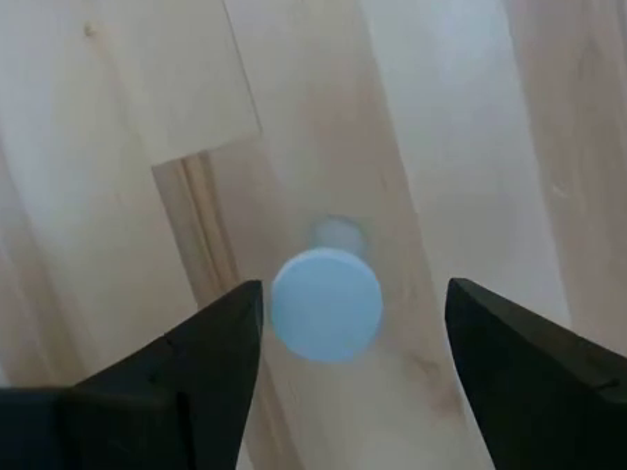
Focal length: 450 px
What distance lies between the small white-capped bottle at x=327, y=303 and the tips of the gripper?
That's about 0.009 metres.
